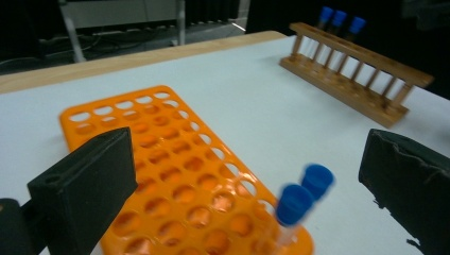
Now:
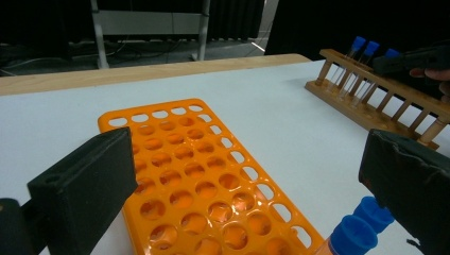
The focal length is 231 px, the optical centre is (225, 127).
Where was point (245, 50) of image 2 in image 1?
[226, 32]
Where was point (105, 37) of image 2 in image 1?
[79, 31]
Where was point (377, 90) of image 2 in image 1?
[349, 60]
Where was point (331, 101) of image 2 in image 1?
[305, 75]
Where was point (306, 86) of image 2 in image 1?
[280, 63]
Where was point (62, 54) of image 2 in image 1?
[33, 53]
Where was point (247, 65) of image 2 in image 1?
[222, 46]
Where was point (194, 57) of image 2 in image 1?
[175, 44]
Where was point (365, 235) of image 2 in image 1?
[305, 202]
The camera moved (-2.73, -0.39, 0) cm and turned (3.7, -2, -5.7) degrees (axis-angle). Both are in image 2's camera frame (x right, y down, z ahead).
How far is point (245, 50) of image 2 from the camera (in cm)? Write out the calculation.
In image 1: (226, 32)
Lens distortion: small
Corrected for the turn = (226, 32) rotated by (-3.7, 2, 5.7) degrees = (242, 50)
Disparity in x = 242 - 245 = -3 px, too small to triangulate
Estimated depth ≈ 245.1 cm
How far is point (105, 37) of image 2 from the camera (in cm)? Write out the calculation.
In image 1: (79, 31)
Lens distortion: small
Corrected for the turn = (79, 31) rotated by (-3.7, 2, 5.7) degrees = (103, 37)
Disparity in x = 103 - 105 = -2 px, too small to triangulate
Estimated depth ≈ 191.1 cm
